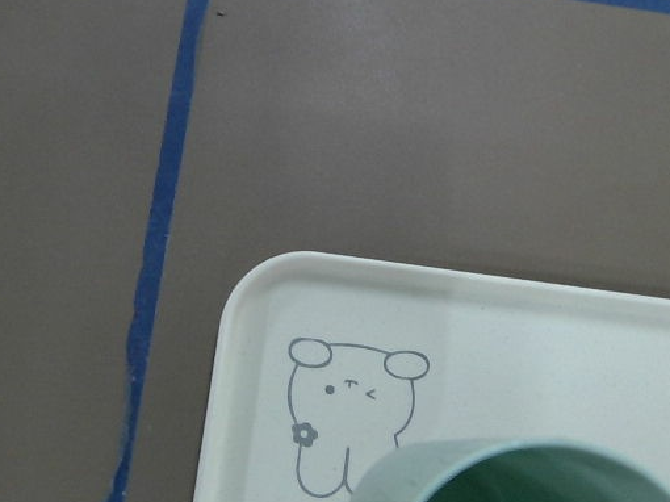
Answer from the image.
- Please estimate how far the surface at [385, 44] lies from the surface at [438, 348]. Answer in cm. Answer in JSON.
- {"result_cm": 14.3}
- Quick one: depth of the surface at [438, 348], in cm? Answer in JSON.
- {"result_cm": 26.7}
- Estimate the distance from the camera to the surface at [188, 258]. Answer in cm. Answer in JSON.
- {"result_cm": 26.3}
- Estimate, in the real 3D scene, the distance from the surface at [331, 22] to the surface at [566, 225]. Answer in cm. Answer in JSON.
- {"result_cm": 14.5}
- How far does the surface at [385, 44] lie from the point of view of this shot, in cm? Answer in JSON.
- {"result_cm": 28.6}
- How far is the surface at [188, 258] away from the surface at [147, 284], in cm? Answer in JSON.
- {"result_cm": 2.1}
